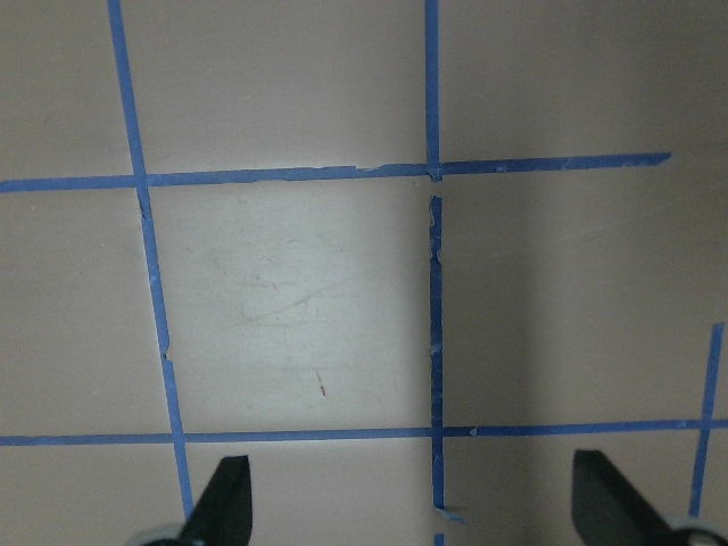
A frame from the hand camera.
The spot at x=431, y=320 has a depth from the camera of 45.3 cm.
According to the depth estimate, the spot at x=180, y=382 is 47.5 cm from the camera.
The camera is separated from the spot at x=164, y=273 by 44.9 cm.
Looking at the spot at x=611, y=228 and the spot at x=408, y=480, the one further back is the spot at x=408, y=480.
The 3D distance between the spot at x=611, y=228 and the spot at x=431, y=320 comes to 16.5 cm.
